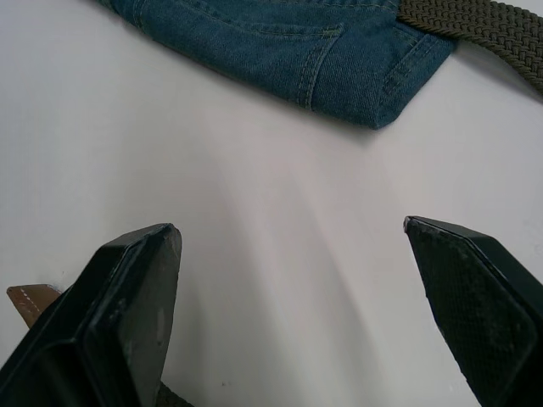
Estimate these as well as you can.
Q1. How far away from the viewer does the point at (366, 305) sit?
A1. 6.3 inches

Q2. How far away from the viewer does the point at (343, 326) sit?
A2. 6.3 inches

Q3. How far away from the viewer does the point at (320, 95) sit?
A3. 7.6 inches

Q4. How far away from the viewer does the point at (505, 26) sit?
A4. 7.5 inches

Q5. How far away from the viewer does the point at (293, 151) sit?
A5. 8.1 inches

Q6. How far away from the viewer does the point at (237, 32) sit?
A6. 8.5 inches

